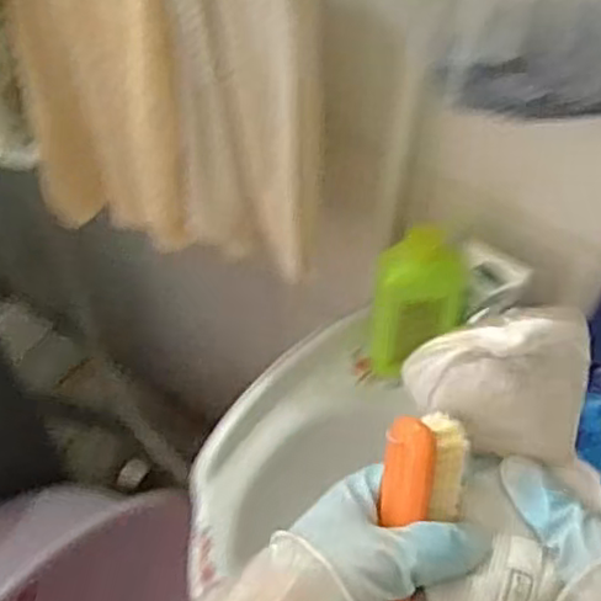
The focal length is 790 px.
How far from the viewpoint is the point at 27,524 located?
3.080ft

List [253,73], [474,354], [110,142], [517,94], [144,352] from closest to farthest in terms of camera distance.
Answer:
[474,354]
[517,94]
[253,73]
[110,142]
[144,352]

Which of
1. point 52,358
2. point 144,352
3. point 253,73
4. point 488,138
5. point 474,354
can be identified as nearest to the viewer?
point 474,354

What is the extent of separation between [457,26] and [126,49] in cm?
26.2

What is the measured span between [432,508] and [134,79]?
39.9cm

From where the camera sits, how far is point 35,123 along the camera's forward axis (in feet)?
2.409

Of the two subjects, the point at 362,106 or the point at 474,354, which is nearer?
the point at 474,354

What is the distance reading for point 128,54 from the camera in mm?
591

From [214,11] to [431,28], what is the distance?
0.504 feet

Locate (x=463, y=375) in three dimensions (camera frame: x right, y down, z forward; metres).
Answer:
(0.076, 0.034, 0.367)

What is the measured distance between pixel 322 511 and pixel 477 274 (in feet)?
1.092

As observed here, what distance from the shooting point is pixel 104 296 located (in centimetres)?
129.8

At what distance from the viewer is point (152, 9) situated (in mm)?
552

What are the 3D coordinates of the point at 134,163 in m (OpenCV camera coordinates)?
(-0.149, -0.124, 0.704)

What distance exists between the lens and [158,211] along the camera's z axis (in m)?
0.715

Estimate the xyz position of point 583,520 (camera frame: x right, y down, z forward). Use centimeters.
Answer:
(13.0, 10.1, 36.3)

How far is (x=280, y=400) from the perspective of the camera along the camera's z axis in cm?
74.5

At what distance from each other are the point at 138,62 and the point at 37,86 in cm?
15.4

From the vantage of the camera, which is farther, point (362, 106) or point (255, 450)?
point (255, 450)

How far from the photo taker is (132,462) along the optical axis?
1.487 metres

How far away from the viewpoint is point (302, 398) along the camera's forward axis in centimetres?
74.8

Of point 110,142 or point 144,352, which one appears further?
point 144,352
